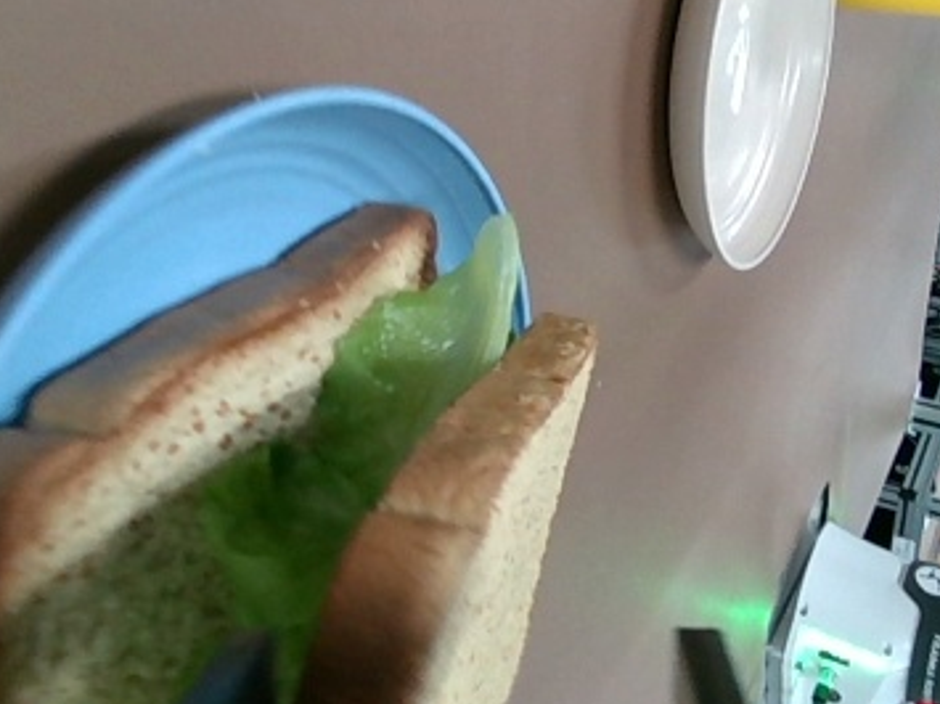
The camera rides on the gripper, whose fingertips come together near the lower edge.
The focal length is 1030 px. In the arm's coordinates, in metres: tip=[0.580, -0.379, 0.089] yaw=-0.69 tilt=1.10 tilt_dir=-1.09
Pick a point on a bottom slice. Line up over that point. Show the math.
Bottom slice: pixel (107, 525)
Where the gripper would land: (469, 671)
Gap right in the picture ≈ -0.010 m
Gap up in the picture ≈ 0.010 m
Picture right, in the arm's axes = (cos(yaw), sin(yaw)) = (cos(-0.69), sin(-0.69)) = (0.771, -0.637)
Picture up, in the arm's axes = (-sin(yaw), cos(yaw)) = (0.637, 0.771)
Move = gap right × picture right + gap up × picture up = -0.010 × (0.771, -0.637) + 0.010 × (0.637, 0.771) = (-0.001, 0.014) m
Target = tip + move = (0.580, -0.379) + (-0.001, 0.014) = (0.579, -0.365) m
Length of the move = √((-0.001)² + 0.014²) = 0.014 m
Lined up before moving (within 0.02 m)? 0.014 < 0.02, so yes
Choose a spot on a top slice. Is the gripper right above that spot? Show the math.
Top slice: pixel (440, 623)
Where the gripper would land: (469, 671)
Gap right in the picture ≈ -0.014 m
Gap up in the picture ≈ 0.025 m
Picture right, in the arm's axes = (cos(yaw), sin(yaw)) = (cos(-0.69), sin(-0.69)) = (0.771, -0.637)
Picture up, in the arm's axes = (-sin(yaw), cos(yaw)) = (0.637, 0.771)
Move = gap right × picture right + gap up × picture up = -0.014 × (0.771, -0.637) + 0.025 × (0.637, 0.771) = (0.005, 0.028) m
Target = tip + move = (0.580, -0.379) + (0.005, 0.028) = (0.585, -0.351) m
Length of the move = √(0.005² + 0.028²) = 0.028 m
Lined up (within 0.02 m)? 0.028 ≥ 0.02, so no
